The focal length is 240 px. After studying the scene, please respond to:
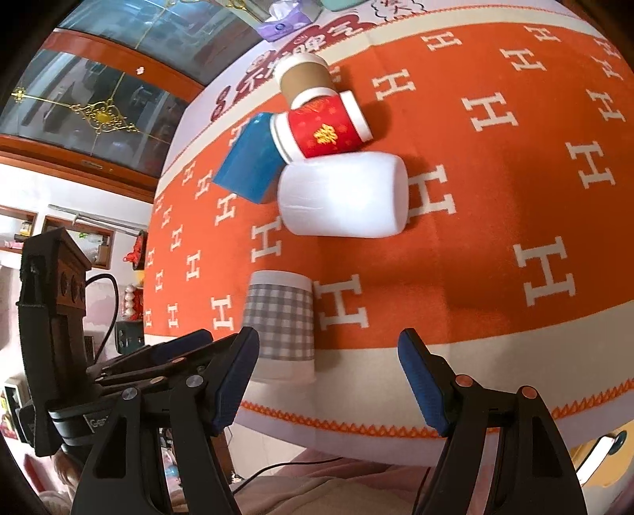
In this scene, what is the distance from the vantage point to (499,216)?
0.494 feet

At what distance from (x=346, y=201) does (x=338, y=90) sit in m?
0.206

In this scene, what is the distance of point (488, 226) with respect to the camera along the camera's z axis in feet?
0.510

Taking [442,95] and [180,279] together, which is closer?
[442,95]

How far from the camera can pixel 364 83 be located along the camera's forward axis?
0.232m

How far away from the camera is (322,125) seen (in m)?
0.184

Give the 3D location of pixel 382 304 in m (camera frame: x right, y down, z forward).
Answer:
(0.045, 0.026, 0.195)

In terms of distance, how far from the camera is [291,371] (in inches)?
7.08

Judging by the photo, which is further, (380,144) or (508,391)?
(380,144)

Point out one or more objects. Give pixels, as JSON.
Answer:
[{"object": "wooden cabinet", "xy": [99, 99]}, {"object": "tissue pack", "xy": [281, 20]}]

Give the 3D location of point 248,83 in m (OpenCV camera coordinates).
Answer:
(-0.174, -0.417, 0.396)

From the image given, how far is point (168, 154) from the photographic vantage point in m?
0.598

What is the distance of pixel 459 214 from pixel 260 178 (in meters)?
0.206

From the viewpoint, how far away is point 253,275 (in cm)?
21.0

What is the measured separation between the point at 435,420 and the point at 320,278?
17.3 centimetres

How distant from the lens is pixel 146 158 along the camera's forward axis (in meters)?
0.892

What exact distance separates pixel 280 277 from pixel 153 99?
3.376 feet

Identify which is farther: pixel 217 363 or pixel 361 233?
pixel 361 233
